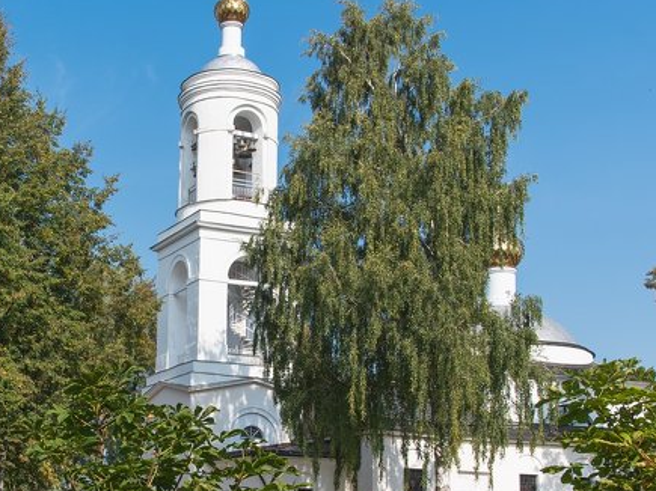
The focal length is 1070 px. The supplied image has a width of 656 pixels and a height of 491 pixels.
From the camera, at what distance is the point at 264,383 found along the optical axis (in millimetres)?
31048

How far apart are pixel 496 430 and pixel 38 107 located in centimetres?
1543

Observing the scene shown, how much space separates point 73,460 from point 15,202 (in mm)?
21822

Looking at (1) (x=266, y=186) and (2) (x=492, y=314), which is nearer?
(2) (x=492, y=314)

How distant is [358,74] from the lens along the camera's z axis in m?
28.3

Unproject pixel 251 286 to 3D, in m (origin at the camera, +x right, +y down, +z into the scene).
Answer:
(-2.27, 1.23, 31.31)

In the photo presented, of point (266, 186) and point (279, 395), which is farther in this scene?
point (266, 186)

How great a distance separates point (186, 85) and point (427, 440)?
1340 cm

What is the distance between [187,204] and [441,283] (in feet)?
33.7

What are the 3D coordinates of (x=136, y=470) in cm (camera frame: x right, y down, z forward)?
(-90, 106, 491)

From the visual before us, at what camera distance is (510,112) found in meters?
28.6

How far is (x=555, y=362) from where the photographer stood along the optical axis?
42872 millimetres

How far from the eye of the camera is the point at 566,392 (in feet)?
20.3

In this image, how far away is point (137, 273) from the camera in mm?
36245

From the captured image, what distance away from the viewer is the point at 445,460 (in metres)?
27.2

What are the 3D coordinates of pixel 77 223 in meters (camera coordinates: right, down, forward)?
(-6.89, -0.60, 29.17)

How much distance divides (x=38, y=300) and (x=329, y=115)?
28.9 ft

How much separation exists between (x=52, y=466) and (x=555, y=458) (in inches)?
1396

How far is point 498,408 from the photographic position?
1075 inches

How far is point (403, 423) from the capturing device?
2725cm
